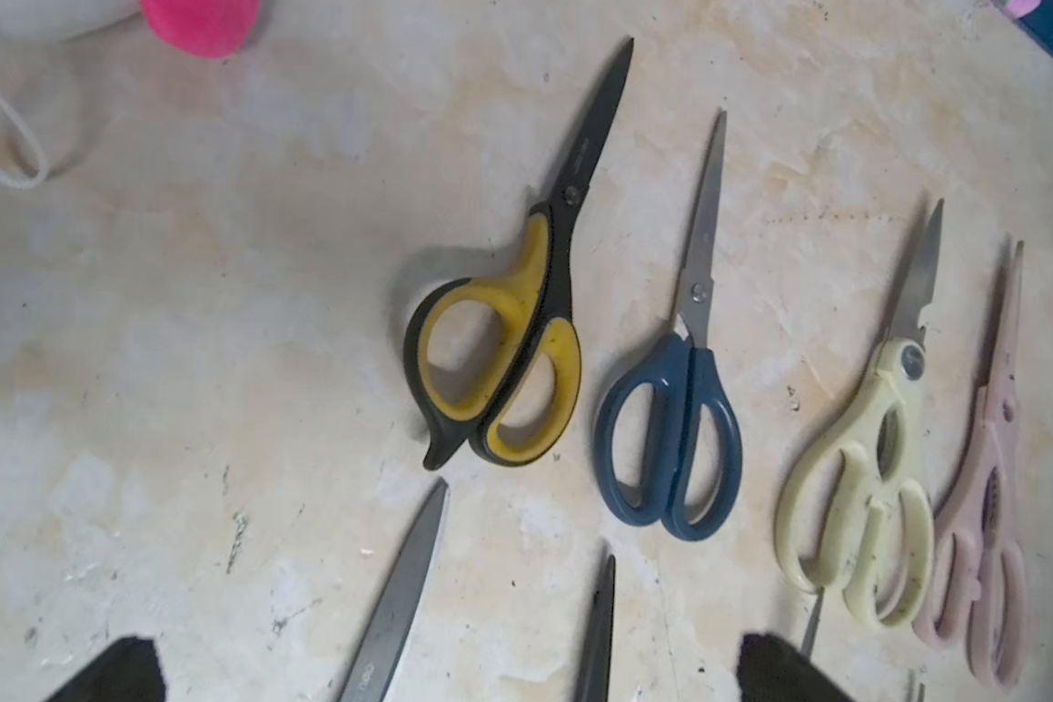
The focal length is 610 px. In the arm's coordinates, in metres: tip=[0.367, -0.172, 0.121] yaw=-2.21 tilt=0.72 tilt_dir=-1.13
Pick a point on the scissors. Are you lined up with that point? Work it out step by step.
Scissors: at (679, 369)
Where the gripper would land, going straight down: (332, 542)
Error right in the picture ≈ 0.129 m
Error up in the picture ≈ 0.054 m
Picture right, in the arm's axes = (cos(yaw), sin(yaw)) = (cos(-2.21), sin(-2.21)) = (-0.597, -0.803)
Picture up, in the arm's axes = (-sin(yaw), cos(yaw)) = (0.803, -0.597)
Move = error right · picture right + error up · picture up = 0.129 · (-0.597, -0.803) + 0.054 · (0.803, -0.597) = (-0.034, -0.136) m
Target = tip + move = (0.367, -0.172) + (-0.034, -0.136) = (0.333, -0.308) m
Length of the move = √((-0.034)² + (-0.136)²) = 0.140 m
Lined up (within 0.02 m)? 0.140 ≥ 0.02, so no
